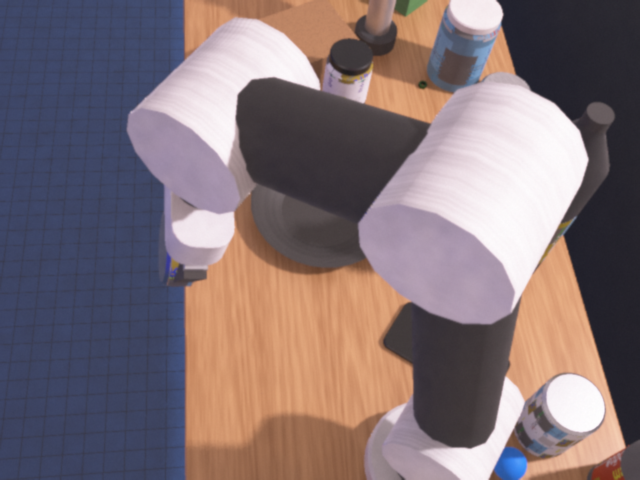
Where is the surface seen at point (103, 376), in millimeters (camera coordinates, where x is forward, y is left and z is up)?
(1858, 545, -344)

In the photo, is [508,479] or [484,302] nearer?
[484,302]

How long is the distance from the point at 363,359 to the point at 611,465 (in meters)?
0.32

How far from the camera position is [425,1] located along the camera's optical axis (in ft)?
4.25

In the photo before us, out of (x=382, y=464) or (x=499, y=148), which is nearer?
(x=499, y=148)

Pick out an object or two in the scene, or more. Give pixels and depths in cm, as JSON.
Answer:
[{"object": "jar", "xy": [463, 43], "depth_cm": 110.2}]

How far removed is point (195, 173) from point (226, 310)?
44.0cm

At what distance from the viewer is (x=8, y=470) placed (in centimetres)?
172.5

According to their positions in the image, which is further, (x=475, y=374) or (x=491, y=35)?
(x=491, y=35)

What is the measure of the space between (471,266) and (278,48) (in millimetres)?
240

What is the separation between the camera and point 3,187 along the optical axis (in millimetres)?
2104

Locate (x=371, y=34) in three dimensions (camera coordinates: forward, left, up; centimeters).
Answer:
(119.9, -8.4, 33.4)

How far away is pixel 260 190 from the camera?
1.05 m

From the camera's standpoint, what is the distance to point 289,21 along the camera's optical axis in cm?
111.3

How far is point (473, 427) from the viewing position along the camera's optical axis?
65.7 cm

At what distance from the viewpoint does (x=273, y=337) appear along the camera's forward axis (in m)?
0.96

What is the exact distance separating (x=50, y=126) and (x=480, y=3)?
1.54m

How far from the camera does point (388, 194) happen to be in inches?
17.08
